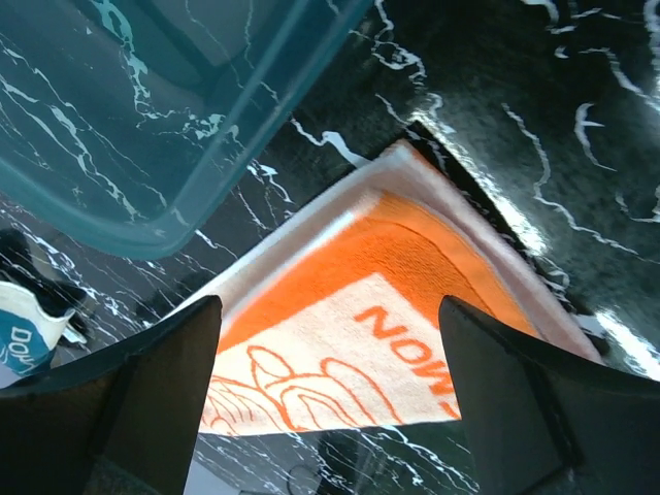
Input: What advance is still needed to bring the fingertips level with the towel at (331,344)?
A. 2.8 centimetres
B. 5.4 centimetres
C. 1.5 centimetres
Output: B
